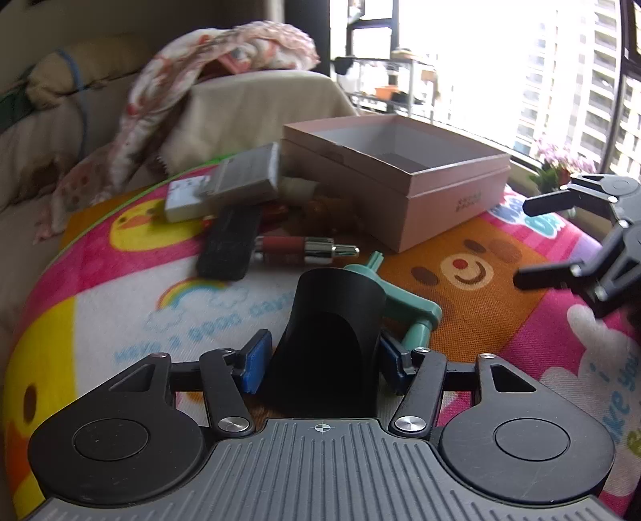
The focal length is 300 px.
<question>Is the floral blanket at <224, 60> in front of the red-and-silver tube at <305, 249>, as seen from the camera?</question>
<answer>no</answer>
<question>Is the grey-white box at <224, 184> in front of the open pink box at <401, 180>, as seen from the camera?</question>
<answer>no</answer>
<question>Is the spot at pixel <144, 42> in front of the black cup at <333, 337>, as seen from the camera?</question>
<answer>no</answer>
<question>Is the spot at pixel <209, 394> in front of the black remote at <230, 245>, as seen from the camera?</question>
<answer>yes</answer>
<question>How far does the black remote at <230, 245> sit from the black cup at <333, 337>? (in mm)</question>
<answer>138 mm</answer>
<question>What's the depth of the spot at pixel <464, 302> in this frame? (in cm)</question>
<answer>19.4 cm</answer>
